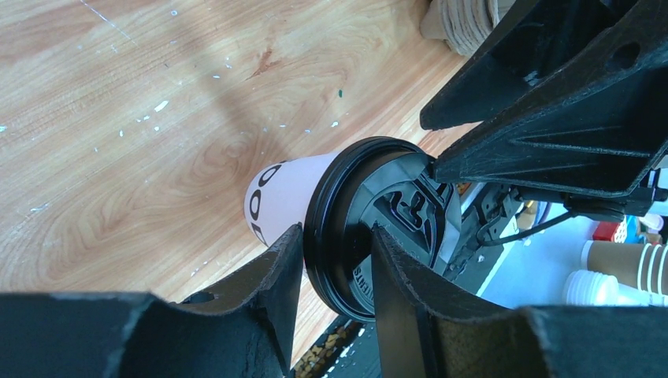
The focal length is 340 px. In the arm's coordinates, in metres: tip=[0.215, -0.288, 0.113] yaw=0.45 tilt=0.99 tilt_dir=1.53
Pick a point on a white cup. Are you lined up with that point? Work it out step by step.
White cup: at (283, 184)
Spot straight below the gripper: (336, 232)
Gap right in the image ≈ 0.000 m
Gap up in the image ≈ 0.019 m
Image right, in the arm's axes = (cos(yaw), sin(yaw)) = (cos(0.45), sin(0.45)) = (0.900, 0.435)
Image up, in the arm's axes = (-sin(yaw), cos(yaw)) = (-0.435, 0.900)
Move = gap right × image right + gap up × image up = 0.000 × (0.900, 0.435) + 0.019 × (-0.435, 0.900) = (-0.008, 0.017) m
Goal = tip + move = (0.215, -0.288) + (-0.008, 0.017) = (0.207, -0.271) m
Distance to move = √((-0.008)² + 0.017²) = 0.019 m
Lined up (within 0.02 m)? 0.019 < 0.02, so yes
